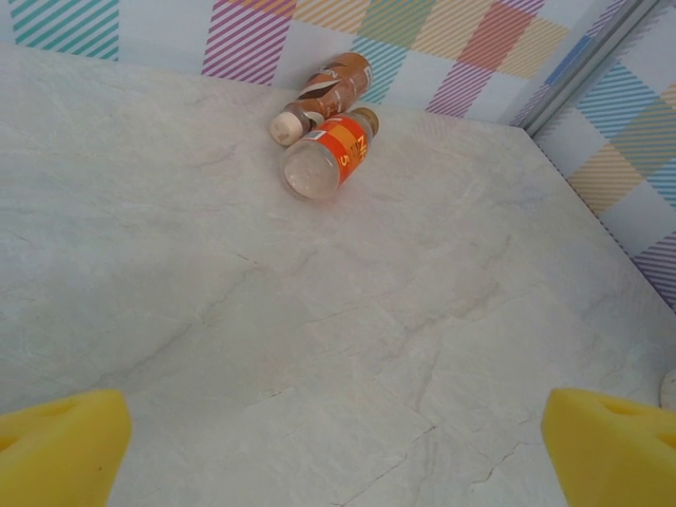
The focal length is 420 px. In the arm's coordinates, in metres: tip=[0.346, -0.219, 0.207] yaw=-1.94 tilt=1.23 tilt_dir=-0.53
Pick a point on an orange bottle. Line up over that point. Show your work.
Orange bottle: at (325, 157)
Spot straight below the gripper: below the image
Error right in the image ≈ 0.044 m
Error up in the image ≈ 0.277 m
Image right, in the arm's axes = (cos(yaw), sin(yaw)) = (cos(-1.94), sin(-1.94)) = (-0.361, -0.933)
Image up, in the arm's axes = (-sin(yaw), cos(yaw)) = (0.933, -0.361)
Move = error right × image right + error up × image up = 0.044 × (-0.361, -0.933) + 0.277 × (0.933, -0.361) = (0.243, -0.141) m
Target = tip + move = (0.346, -0.219) + (0.243, -0.141) = (0.589, -0.360) m
Distance to move = √(0.243² + (-0.141)²) = 0.281 m
Already lined up (within 0.02 m)? 0.281 ≥ 0.02, so no
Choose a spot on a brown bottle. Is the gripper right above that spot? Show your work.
Brown bottle: at (327, 90)
Spot straight below the gripper: below the image
Error right in the image ≈ 0.045 m
Error up in the image ≈ 0.407 m
Image right, in the arm's axes = (cos(yaw), sin(yaw)) = (cos(-1.94), sin(-1.94)) = (-0.361, -0.933)
Image up, in the arm's axes = (-sin(yaw), cos(yaw)) = (0.933, -0.361)
Move = error right × image right + error up × image up = 0.045 × (-0.361, -0.933) + 0.407 × (0.933, -0.361) = (0.363, -0.189) m
Target = tip + move = (0.346, -0.219) + (0.363, -0.189) = (0.709, -0.408) m
Distance to move = √(0.363² + (-0.189)²) = 0.409 m
Lined up (within 0.02 m)? 0.409 ≥ 0.02, so no
